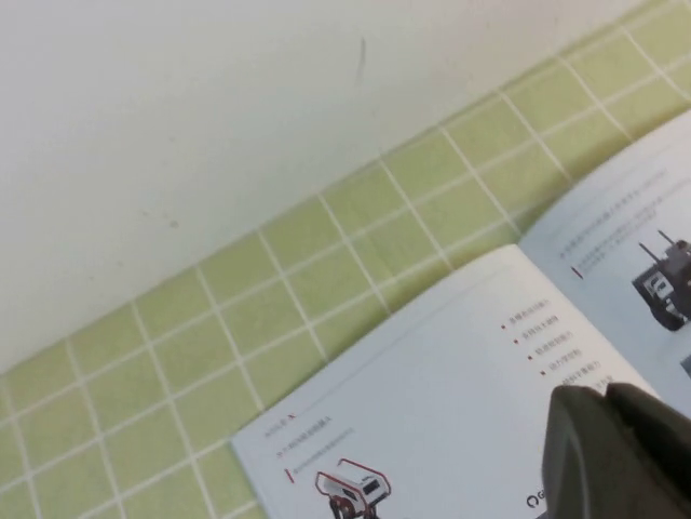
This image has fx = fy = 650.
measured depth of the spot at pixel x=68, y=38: 29 centimetres
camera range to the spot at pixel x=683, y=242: 38 centimetres
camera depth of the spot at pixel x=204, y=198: 41 centimetres
